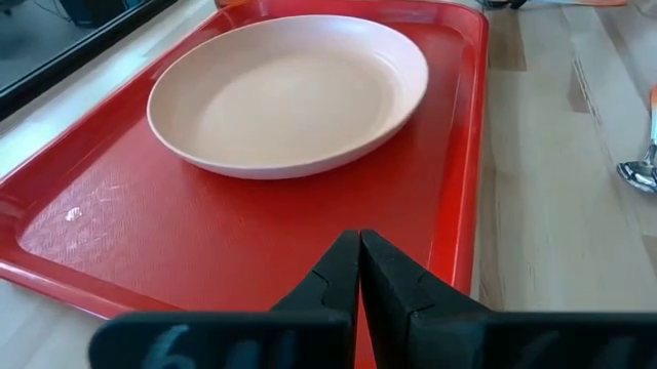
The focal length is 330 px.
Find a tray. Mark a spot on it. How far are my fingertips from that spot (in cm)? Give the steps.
Where the fingertips would meet: at (361, 245), depth ≈ 11.0 cm
Tray: at (136, 232), depth ≈ 23.7 cm
Ahead = object depth - fingertip depth = 23.7 - 11.0 = 12.7 cm
Right of the fingertips ≈ -15.0 cm
Down from the fingertips ≈ 1.3 cm
Total distance = sqrt(ahead^2 + right^2 + down^2) = sqrt(12.7^2 + (-15.0)^2 + 1.3^2) = 19.7 cm
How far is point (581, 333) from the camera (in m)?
0.035
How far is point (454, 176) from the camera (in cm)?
23.5
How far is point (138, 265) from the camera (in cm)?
21.8
